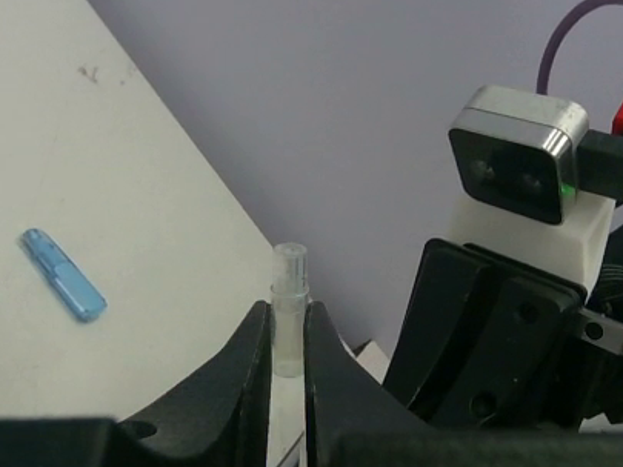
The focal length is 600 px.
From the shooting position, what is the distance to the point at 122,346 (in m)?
0.476

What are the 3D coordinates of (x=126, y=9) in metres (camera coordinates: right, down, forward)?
(-0.243, -0.294, 0.794)

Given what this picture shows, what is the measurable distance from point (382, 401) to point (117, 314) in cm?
43.8

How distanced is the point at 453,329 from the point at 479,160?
0.060 meters

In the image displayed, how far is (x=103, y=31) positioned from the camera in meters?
0.747

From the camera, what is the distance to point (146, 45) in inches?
31.22

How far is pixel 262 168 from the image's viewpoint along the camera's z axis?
2.516ft

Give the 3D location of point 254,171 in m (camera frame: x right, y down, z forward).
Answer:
(-0.073, -0.079, 0.771)

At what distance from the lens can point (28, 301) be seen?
436 millimetres

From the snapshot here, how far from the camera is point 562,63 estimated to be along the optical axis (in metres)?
0.616

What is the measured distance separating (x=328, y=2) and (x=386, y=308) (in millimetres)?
370

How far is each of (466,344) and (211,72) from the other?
633 millimetres

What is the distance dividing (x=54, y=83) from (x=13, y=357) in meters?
0.323

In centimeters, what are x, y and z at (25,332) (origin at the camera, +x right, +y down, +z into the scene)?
(-20.1, 7.0, 42.0)

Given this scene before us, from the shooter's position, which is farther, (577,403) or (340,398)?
(577,403)

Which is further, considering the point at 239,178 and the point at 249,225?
the point at 239,178

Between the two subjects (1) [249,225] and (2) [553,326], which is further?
(1) [249,225]

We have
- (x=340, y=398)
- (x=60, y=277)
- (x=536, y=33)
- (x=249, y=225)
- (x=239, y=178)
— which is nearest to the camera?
(x=340, y=398)

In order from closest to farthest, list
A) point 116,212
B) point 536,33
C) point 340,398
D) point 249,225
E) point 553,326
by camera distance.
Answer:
point 340,398 → point 553,326 → point 116,212 → point 536,33 → point 249,225

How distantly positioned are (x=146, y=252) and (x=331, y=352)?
1.581 feet

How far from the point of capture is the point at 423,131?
68.5 centimetres

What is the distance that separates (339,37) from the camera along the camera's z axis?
2.295 feet

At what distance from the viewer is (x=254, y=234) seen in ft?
2.383
